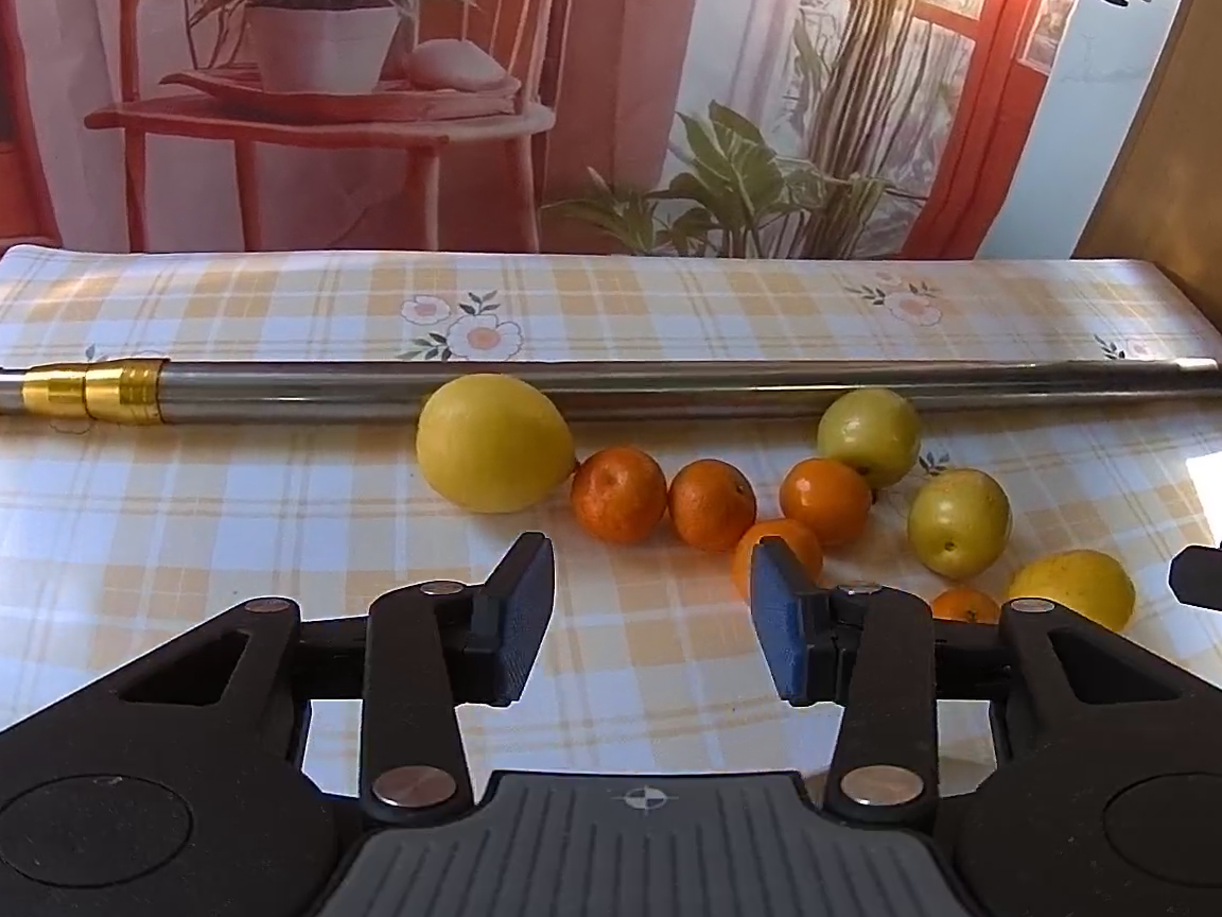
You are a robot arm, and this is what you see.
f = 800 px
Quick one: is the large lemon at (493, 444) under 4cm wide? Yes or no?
No
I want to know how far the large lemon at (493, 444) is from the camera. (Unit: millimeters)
~292mm
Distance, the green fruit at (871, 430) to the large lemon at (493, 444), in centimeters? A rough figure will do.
~16cm
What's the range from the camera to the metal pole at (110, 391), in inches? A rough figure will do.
~12in
